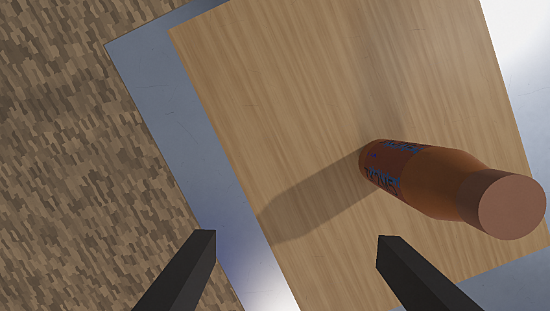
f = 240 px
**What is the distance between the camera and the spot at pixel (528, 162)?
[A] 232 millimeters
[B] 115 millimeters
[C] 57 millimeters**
[A]

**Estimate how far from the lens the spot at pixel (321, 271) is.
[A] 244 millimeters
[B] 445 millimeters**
[A]

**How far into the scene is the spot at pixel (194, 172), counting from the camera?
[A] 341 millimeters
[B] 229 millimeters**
[B]

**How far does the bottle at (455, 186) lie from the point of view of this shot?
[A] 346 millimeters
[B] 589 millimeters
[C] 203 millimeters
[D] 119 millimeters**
[D]

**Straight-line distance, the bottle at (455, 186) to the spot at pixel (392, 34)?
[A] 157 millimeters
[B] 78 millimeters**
[A]

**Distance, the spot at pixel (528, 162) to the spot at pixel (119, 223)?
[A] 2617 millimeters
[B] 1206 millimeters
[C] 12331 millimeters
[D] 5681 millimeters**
[B]

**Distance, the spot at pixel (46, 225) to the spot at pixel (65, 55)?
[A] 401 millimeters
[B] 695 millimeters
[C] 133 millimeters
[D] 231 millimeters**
[B]

